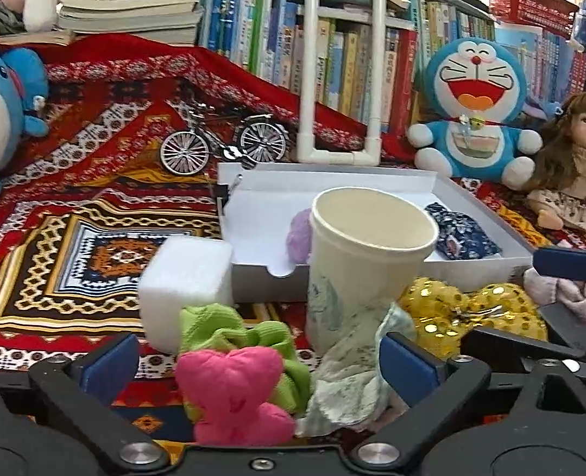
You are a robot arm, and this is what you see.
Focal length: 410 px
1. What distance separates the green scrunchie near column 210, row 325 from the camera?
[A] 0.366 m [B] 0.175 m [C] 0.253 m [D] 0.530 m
[B]
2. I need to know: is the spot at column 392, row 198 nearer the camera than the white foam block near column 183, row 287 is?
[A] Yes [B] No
[B]
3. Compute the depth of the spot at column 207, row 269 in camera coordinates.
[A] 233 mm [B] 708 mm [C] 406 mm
[A]
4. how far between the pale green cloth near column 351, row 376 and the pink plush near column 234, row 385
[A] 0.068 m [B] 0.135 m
[A]
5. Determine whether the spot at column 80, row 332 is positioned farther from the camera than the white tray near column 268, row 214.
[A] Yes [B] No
[B]
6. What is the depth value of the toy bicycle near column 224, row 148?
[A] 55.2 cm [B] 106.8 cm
[A]
